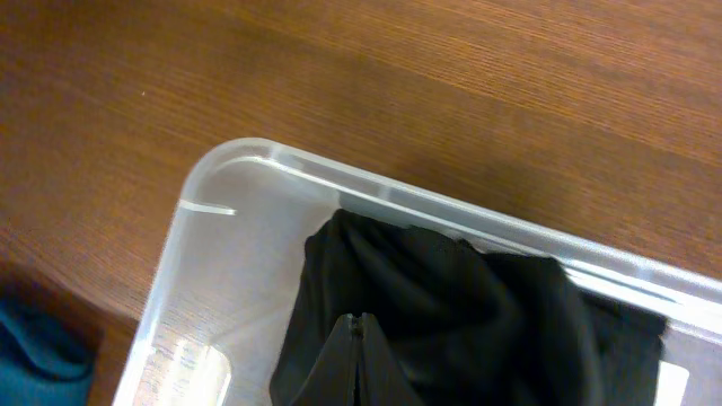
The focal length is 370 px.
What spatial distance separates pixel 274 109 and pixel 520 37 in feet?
0.61

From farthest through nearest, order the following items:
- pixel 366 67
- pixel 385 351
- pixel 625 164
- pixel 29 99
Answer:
pixel 29 99 → pixel 366 67 → pixel 625 164 → pixel 385 351

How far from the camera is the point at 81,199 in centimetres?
30.9

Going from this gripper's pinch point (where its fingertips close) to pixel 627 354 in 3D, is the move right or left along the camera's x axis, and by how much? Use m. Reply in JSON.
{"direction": "right", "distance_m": 0.151}

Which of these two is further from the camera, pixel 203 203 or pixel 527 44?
pixel 203 203

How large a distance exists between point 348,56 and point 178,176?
0.16 meters

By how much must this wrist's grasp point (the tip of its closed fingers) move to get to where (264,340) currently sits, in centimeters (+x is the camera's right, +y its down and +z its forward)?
(-7.1, 6.6, 17.2)

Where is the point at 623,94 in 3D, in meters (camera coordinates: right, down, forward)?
(0.171, -0.072, 0.237)

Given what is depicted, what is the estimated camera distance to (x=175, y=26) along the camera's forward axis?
1.008 ft

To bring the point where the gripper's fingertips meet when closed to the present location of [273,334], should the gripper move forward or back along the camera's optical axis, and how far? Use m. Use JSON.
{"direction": "forward", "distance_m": 0.171}

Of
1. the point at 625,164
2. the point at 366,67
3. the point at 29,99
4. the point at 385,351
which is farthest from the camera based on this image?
the point at 29,99

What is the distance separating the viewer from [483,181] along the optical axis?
24.9cm

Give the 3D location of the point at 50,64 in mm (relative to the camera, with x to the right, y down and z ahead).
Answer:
(-283, -126, 329)

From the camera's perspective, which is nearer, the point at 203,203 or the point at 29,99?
the point at 203,203

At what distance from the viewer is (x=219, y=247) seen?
11.00 inches

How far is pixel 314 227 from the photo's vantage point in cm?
26.6

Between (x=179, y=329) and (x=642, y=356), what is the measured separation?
12.16 inches

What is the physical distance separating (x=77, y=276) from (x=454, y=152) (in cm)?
32.0

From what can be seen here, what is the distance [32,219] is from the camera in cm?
31.6

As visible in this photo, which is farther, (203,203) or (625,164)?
(203,203)

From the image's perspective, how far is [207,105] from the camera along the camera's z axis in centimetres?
29.4

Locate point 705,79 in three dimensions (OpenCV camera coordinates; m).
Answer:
(0.217, -0.079, 0.230)

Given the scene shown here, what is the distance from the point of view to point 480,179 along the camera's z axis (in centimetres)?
24.9

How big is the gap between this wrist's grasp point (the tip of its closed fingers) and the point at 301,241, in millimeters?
178

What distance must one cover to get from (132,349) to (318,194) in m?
0.19

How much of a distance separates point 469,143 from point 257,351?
0.698 feet

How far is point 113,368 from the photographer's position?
0.29 meters
